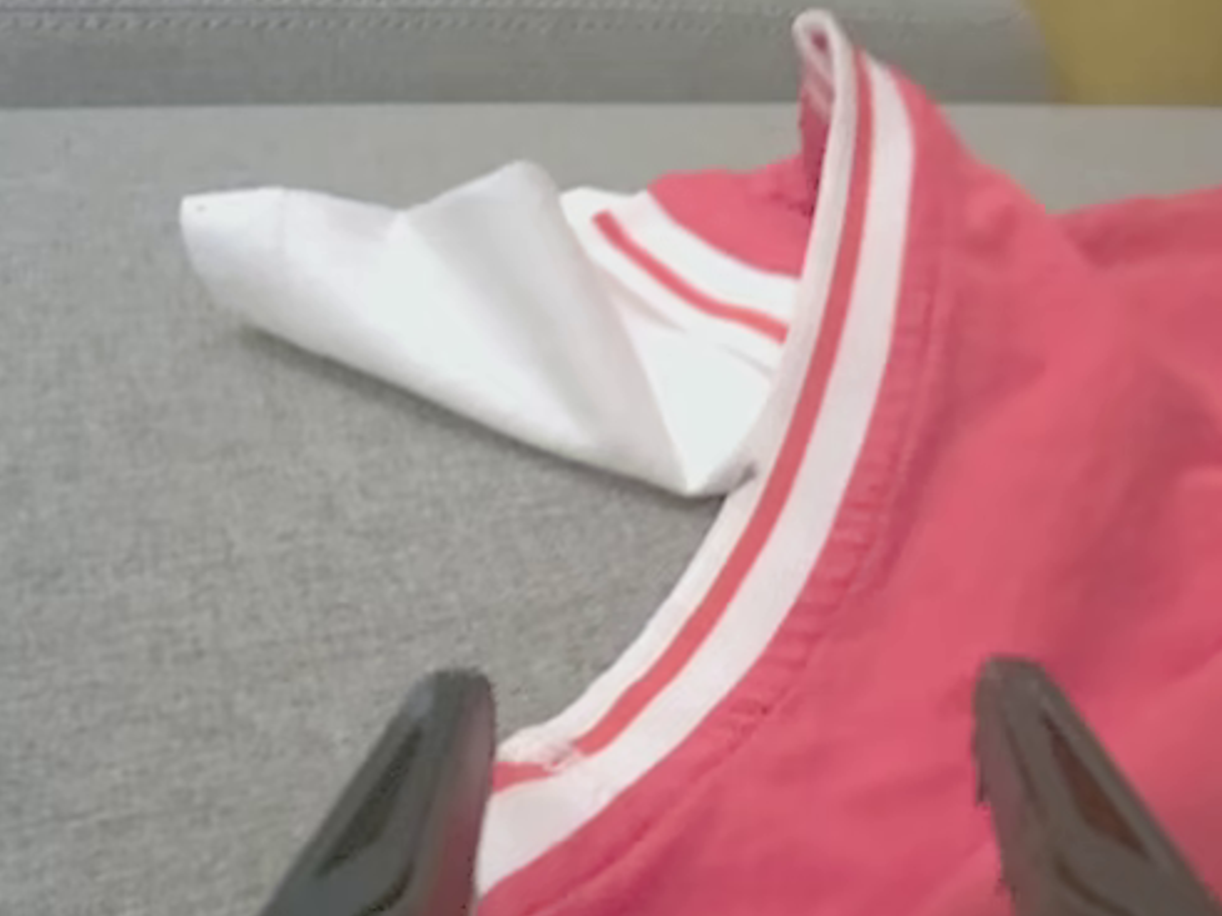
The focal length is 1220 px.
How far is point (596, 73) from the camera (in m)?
0.464
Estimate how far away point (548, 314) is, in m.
0.188
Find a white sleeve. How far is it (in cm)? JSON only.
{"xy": [499, 297], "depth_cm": 18.8}
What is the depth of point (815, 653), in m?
0.159
